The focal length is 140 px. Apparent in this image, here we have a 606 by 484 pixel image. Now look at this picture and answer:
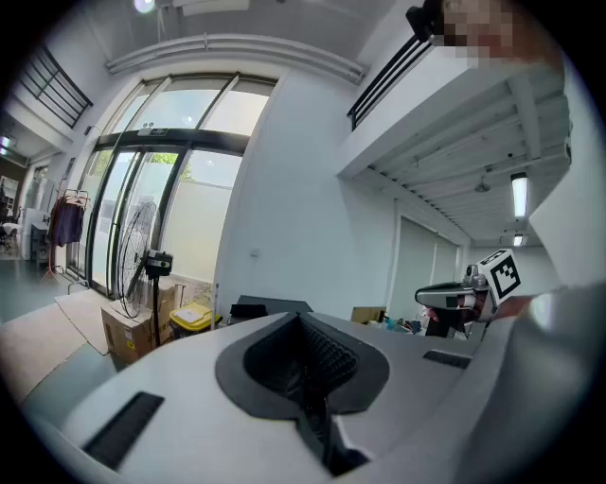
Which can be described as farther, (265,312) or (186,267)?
(186,267)

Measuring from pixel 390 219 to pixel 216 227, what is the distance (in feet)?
7.856

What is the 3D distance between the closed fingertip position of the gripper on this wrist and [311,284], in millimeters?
1517

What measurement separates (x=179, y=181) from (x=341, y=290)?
2.544 meters

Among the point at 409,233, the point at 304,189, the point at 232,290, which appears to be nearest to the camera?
the point at 232,290

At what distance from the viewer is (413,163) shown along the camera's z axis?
4.545 ft

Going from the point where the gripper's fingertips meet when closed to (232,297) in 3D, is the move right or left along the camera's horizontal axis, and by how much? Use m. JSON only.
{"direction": "left", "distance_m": 0.711}

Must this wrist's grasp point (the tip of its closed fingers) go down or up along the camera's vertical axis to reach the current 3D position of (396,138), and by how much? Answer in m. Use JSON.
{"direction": "up", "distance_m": 0.999}

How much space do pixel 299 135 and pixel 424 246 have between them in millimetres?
2945

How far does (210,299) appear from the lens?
144.5 cm

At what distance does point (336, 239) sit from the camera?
1.663 m

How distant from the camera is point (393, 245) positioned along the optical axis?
1921mm

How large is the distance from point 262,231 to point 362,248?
1.237m

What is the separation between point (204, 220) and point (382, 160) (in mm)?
2353

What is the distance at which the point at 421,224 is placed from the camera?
2260 millimetres

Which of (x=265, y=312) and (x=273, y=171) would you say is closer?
(x=265, y=312)

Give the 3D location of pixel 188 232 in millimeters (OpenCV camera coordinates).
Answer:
(-1384, -150, 1514)

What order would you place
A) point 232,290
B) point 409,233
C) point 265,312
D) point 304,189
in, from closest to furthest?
point 265,312 < point 232,290 < point 304,189 < point 409,233

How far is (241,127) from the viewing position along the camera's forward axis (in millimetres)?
1673

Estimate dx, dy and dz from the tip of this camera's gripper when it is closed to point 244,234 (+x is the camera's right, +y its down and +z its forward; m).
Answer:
(-0.577, -0.148, 1.293)

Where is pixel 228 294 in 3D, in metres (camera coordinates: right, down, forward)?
(-0.739, 0.518, 1.341)

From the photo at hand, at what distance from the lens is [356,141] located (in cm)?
134.7

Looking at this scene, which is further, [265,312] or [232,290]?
[232,290]

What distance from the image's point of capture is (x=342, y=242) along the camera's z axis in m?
1.683

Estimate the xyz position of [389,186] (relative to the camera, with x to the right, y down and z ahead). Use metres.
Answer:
(1.314, -0.854, 1.847)

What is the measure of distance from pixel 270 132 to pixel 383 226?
1.967 m

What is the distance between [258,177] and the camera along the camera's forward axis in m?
1.451
